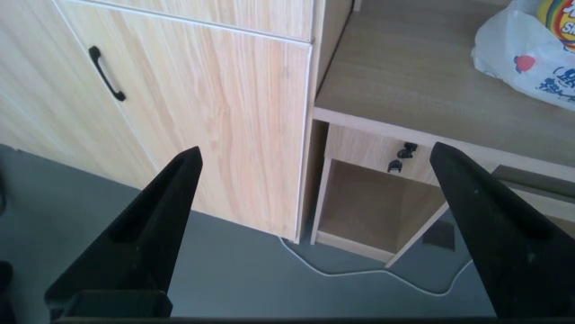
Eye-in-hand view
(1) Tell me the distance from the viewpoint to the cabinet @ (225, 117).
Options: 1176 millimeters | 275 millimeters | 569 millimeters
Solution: 569 millimeters
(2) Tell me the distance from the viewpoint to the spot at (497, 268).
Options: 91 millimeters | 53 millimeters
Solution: 91 millimeters
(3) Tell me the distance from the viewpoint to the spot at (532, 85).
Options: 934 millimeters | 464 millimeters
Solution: 464 millimeters
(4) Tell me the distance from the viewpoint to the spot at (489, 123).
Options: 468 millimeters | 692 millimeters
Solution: 468 millimeters
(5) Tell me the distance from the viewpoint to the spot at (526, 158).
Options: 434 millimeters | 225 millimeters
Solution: 434 millimeters
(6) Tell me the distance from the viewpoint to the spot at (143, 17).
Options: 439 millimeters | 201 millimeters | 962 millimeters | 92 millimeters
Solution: 439 millimeters
